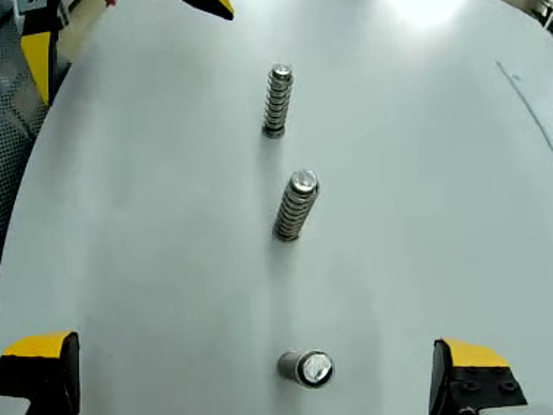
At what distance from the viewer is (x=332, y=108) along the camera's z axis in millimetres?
247

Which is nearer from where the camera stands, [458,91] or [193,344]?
[193,344]

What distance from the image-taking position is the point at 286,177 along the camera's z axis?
21.1 cm

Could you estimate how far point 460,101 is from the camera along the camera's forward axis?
0.927ft

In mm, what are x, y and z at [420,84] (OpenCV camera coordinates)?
(155, -127, 284)

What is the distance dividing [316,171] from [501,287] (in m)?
0.173

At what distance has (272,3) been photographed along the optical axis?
0.331 meters

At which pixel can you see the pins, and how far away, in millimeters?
(316, 370), 102 millimeters

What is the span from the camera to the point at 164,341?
0.153 m

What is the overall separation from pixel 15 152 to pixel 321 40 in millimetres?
330

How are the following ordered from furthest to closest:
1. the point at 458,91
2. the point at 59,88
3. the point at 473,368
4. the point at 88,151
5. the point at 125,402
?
the point at 458,91 → the point at 59,88 → the point at 88,151 → the point at 125,402 → the point at 473,368

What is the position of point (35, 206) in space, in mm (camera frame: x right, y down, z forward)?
(-173, 2, 175)

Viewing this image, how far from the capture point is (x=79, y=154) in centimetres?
20.0

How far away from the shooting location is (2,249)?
0.184m

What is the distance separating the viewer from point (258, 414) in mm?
141

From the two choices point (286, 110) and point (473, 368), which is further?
point (286, 110)

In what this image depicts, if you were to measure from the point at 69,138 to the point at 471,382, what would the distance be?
0.940 ft

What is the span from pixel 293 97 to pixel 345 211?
109 mm
